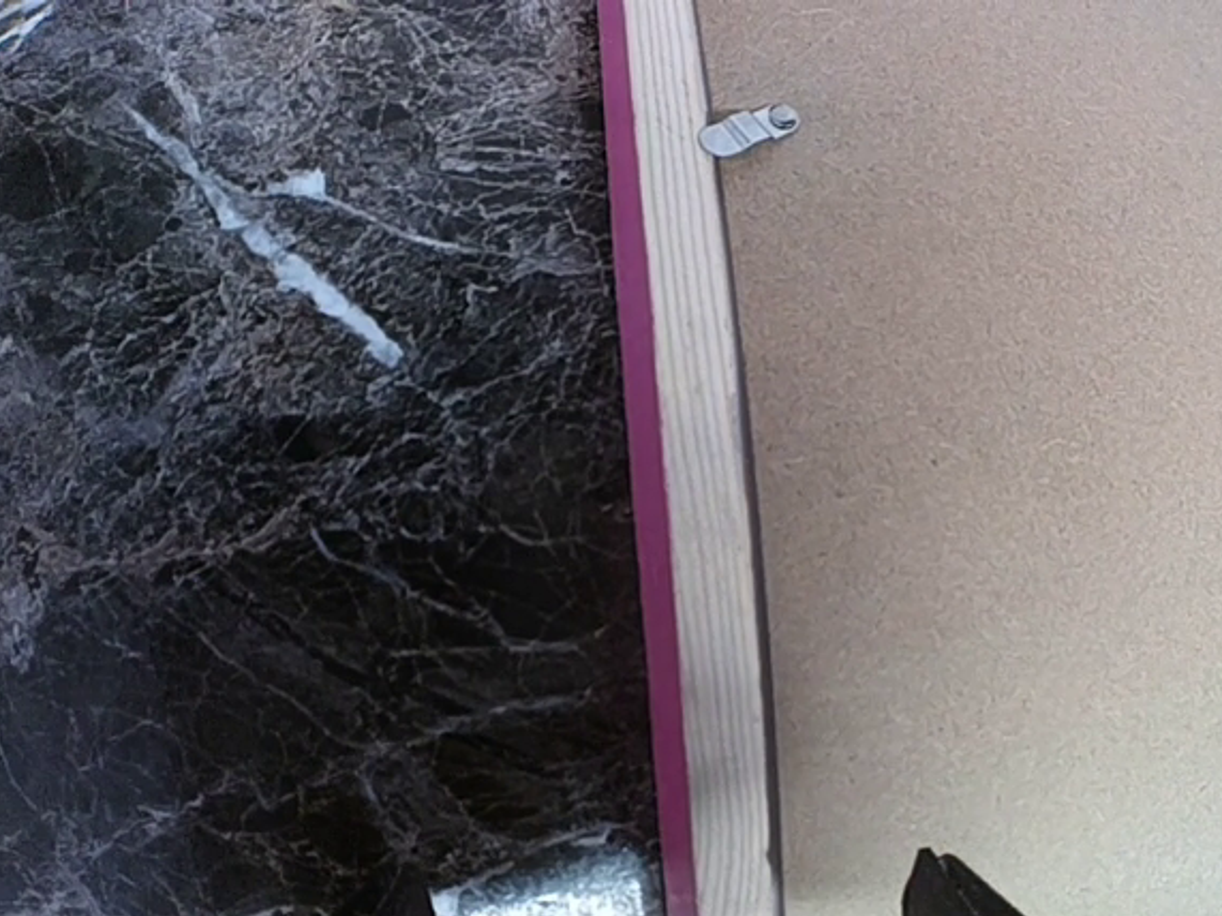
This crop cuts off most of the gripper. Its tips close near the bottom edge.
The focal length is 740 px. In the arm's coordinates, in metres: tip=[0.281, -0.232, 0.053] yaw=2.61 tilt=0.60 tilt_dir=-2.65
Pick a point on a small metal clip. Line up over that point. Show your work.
Small metal clip: pixel (737, 133)
Going straight down, the gripper lands at: (598, 820)
Gap right in the image ≈ 0.027 m
Gap up in the image ≈ 0.135 m
Image right, in the arm's axes = (cos(yaw), sin(yaw)) = (cos(2.61), sin(2.61)) = (-0.862, 0.507)
Image up, in the arm's axes = (-sin(yaw), cos(yaw)) = (-0.507, -0.862)
Move = gap right × image right + gap up × image up = 0.027 × (-0.862, 0.507) + 0.135 × (-0.507, -0.862) = (-0.092, -0.103) m
Goal = tip + move = (0.281, -0.232) + (-0.092, -0.103) = (0.189, -0.335) m
Distance to move = √((-0.092)² + (-0.103)²) = 0.138 m
Lined up to begin with (within 0.02 m)? 0.138 ≥ 0.02, so no
